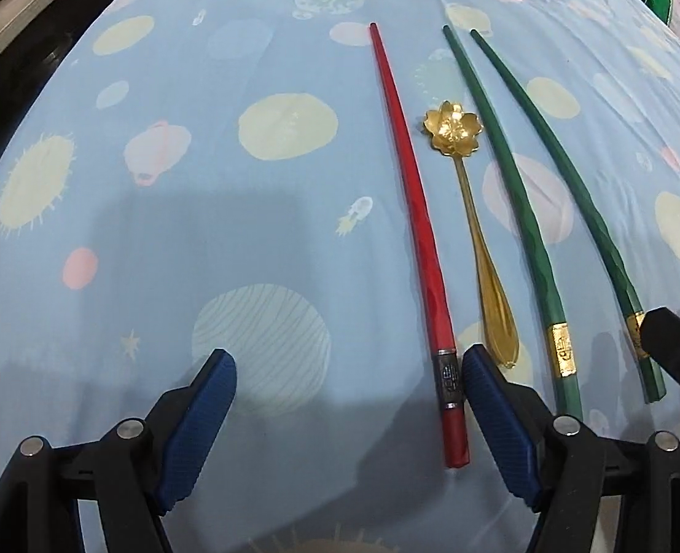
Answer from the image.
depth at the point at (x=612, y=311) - 0.130 meters.
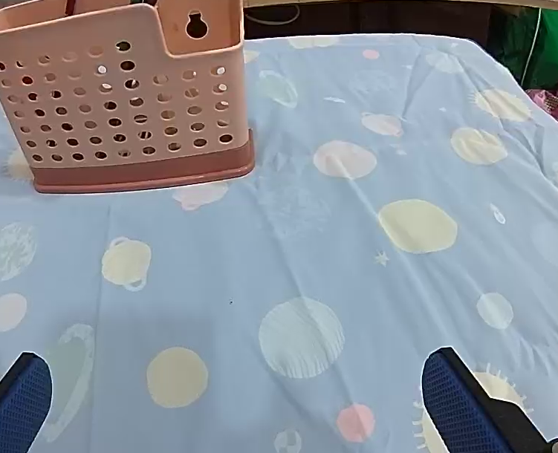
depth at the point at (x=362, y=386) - 0.226 meters.
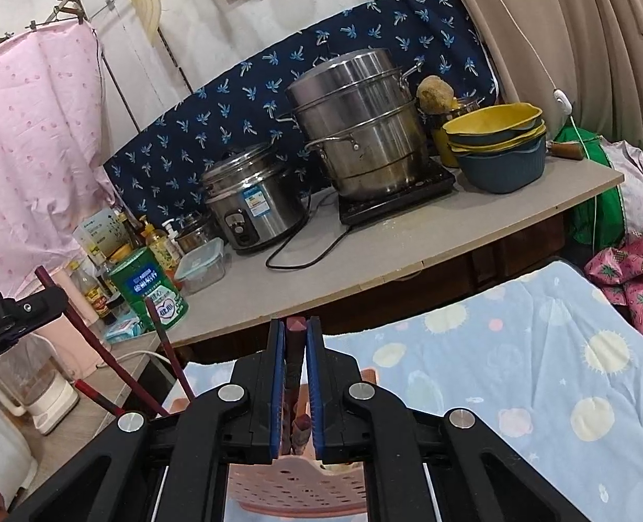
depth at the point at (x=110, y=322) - 0.861 meters.
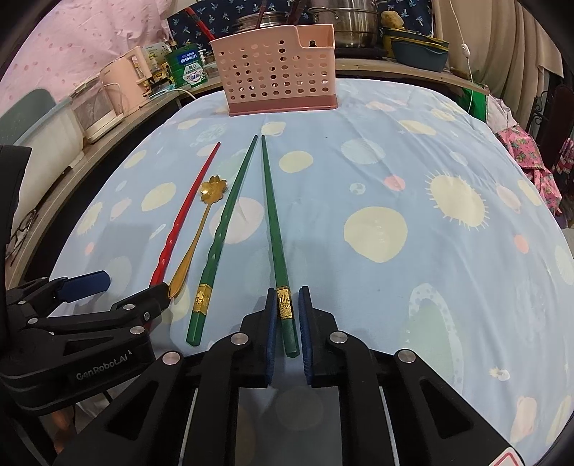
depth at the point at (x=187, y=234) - 0.174 meters.
